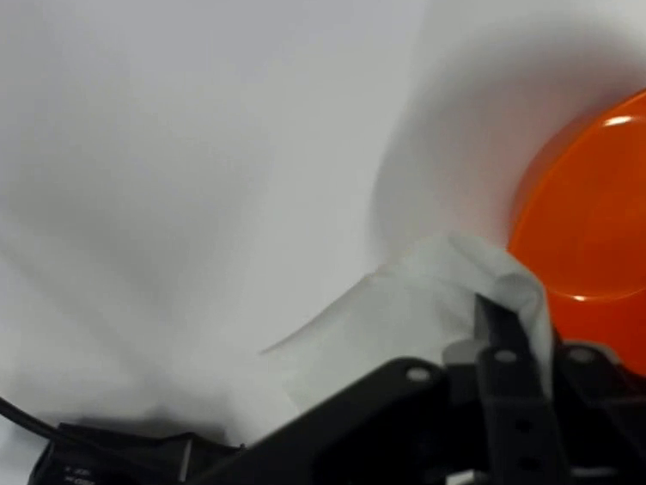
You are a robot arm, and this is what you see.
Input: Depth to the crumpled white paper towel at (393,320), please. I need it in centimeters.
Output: 16.4 cm.
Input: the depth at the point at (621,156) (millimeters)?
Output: 320 mm.
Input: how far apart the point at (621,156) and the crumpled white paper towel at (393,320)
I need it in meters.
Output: 0.220 m.
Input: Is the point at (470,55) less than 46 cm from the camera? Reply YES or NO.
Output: YES.
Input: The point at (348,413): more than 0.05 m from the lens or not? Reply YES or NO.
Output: YES.
